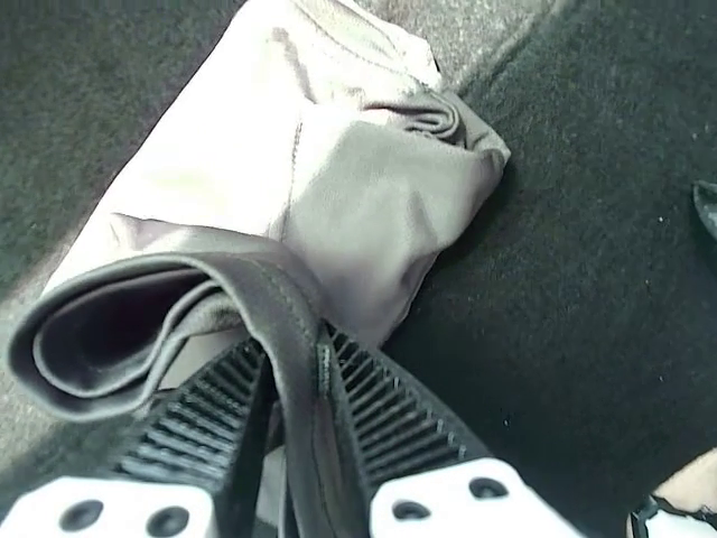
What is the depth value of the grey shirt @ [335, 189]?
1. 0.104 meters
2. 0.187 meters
2.
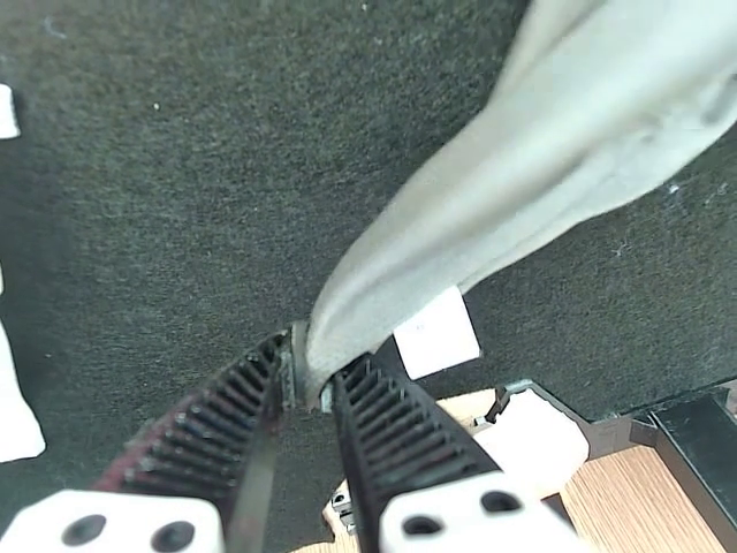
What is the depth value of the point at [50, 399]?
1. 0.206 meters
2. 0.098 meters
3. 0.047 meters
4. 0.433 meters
1.
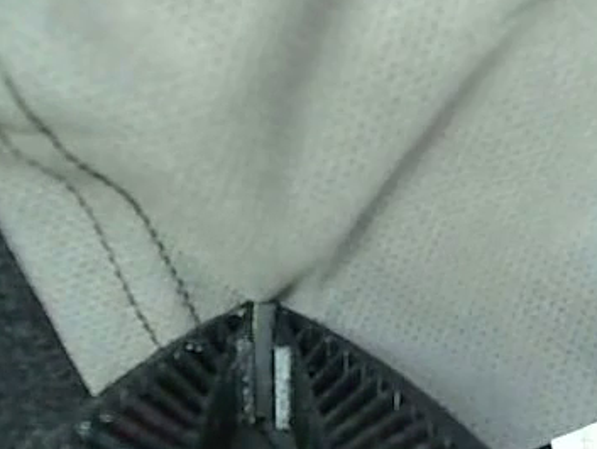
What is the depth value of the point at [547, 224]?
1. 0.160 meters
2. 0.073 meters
1.
